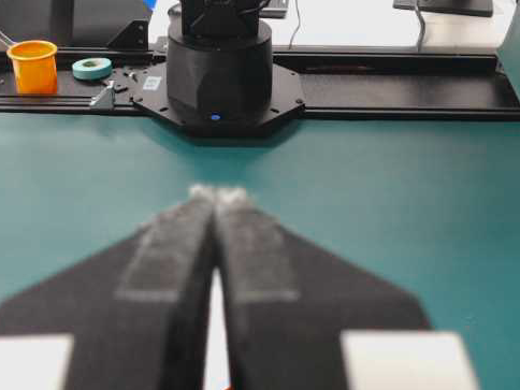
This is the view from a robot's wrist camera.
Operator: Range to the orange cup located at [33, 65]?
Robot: 0.846 meters
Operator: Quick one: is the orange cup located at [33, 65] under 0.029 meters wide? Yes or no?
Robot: No
